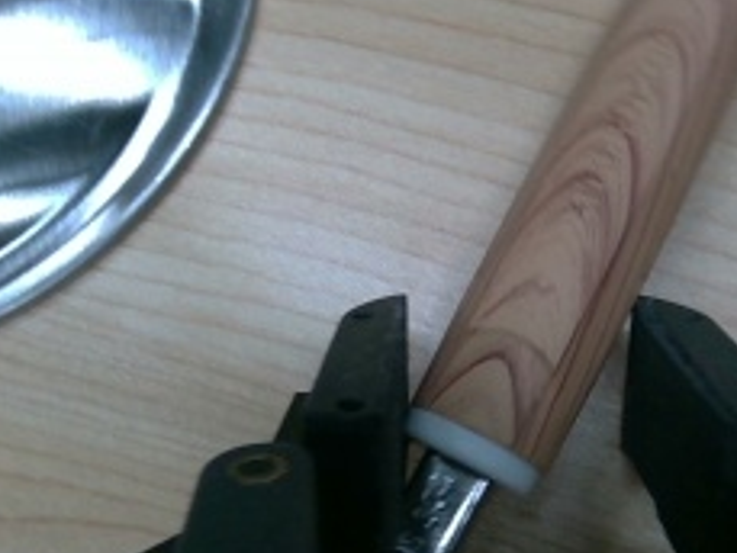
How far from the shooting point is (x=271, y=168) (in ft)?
0.413

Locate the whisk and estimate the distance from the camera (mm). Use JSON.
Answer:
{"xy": [600, 194], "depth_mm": 97}

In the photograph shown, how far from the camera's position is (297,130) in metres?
0.127

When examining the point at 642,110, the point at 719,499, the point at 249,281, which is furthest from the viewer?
the point at 249,281

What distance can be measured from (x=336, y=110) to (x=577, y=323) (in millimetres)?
62

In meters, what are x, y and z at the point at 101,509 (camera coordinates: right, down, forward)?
(-0.041, 0.037, 0.114)

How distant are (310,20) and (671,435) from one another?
0.320ft

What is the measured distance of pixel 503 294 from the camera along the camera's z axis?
0.090 metres

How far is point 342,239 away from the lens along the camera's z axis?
0.120 meters

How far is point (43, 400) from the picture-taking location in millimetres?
121

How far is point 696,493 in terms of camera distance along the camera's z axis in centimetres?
6.9

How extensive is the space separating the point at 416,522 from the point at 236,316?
53 millimetres

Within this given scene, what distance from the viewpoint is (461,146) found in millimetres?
121

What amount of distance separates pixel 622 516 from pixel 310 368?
54mm

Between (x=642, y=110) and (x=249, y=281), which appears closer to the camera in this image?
(x=642, y=110)

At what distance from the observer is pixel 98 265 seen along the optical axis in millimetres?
126

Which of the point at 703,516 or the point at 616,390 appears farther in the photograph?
the point at 616,390

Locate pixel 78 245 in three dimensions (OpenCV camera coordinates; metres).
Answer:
(-0.048, -0.005, 0.125)
